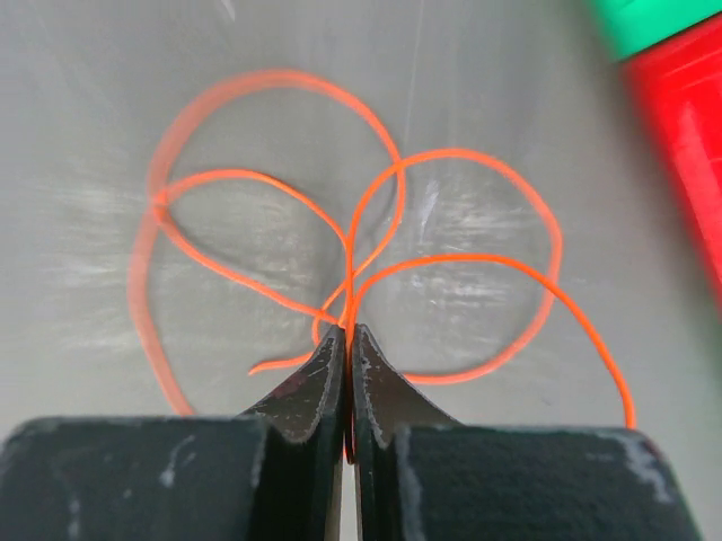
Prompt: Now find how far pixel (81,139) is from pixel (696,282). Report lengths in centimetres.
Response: 27 centimetres

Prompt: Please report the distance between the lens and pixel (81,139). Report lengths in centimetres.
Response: 18 centimetres

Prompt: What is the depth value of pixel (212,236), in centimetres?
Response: 19 centimetres

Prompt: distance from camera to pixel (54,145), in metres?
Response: 0.18 metres

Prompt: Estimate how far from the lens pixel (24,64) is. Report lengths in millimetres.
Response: 173 millimetres

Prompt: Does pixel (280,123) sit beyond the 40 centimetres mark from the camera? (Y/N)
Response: N

